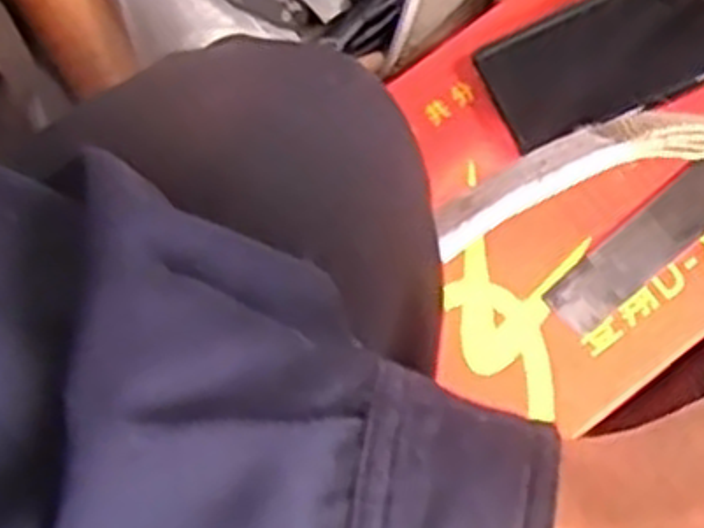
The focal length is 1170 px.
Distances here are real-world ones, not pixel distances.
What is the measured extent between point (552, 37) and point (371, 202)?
300 mm

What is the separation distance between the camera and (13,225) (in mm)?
320

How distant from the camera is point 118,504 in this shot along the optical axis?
279 mm

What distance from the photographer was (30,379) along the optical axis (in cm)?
29.5

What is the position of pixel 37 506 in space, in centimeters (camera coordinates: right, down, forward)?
(-7.4, 5.7, 29.5)

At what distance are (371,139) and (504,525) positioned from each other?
14.0 centimetres

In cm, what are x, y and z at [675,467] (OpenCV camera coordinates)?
(7.9, 5.0, 28.5)

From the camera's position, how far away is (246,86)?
0.37 metres

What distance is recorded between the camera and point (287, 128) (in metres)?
0.36

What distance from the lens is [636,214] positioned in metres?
0.62

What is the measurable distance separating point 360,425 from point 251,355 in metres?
0.03

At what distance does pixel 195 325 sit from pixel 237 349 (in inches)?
0.47

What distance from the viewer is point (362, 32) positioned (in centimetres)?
64.9

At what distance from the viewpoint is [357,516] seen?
296mm

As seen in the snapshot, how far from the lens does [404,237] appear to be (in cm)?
38.7

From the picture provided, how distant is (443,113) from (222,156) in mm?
298

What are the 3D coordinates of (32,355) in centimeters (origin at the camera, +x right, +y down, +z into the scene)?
(-7.6, 2.1, 29.5)

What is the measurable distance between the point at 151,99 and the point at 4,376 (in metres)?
0.12
